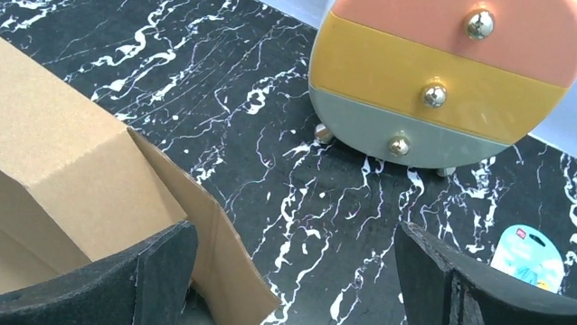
Prompt: Determine the axial distance between the fingertips and the metal knob near column 479, row 25.
Response: Around 19.3 cm forward.

Prompt: How far must I push the gripper forward so the fingertips line up with the cardboard near column 55, row 188?
Response: Estimated 3.1 cm.

Prompt: Which way is the metal knob near column 479, row 25 from the fingertips, left or right, and how far?
Response: I'd say 13.5 cm right.

